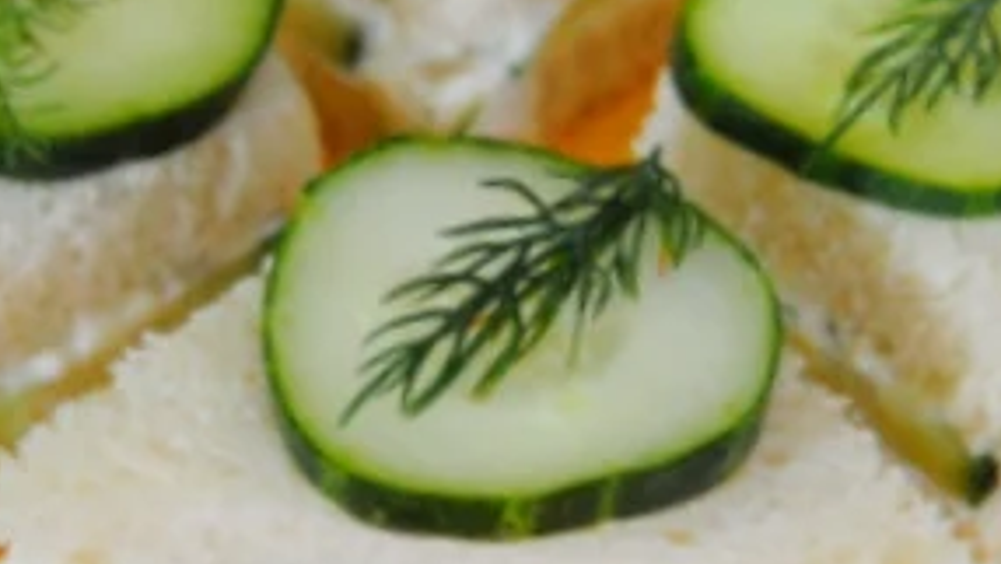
The vector from the cucumber slice green peel @ [512, 341] to the cucumber tea sandwich @ [477, 502] has a length of 1.6 cm.
From the viewpoint of this photo, the cucumber tea sandwich @ [477, 502] is 29.7 cm away.
Relative to the camera, the cucumber slice green peel @ [512, 341] sits at a depth of 30.5 cm.
